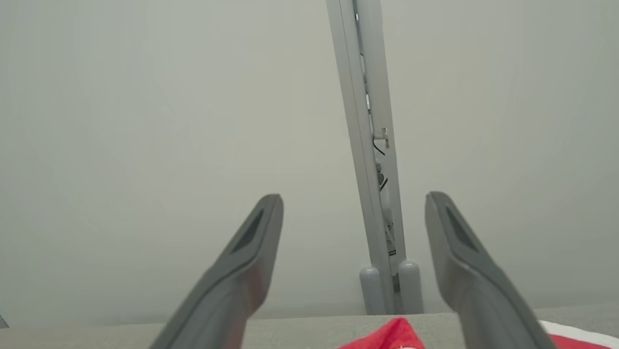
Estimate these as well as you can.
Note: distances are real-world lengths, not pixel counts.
1. Find the distance between the spot at pixel (607,164) and the spot at pixel (602,210).
7.4 centimeters.
2. Which is nearer to the camera, would you say: the spot at pixel (554,49) or the spot at pixel (235,271)?
The spot at pixel (235,271).
3. Tell me if the spot at pixel (602,210) is nearer to the camera than 20 centimeters. Answer yes or no.
No.
4. I'm wondering how far the spot at pixel (139,98) is from the spot at pixel (235,271).
55.6 centimeters.
5. How far does the spot at pixel (35,82) lie from the point of view of this shot?
59.1 centimeters.
6. What distance separates the spot at pixel (607,164) from the camera?
46.0 centimeters.
7. Let me check the distance from the spot at pixel (554,49) to the spot at pixel (331,184).
35.7 centimeters.
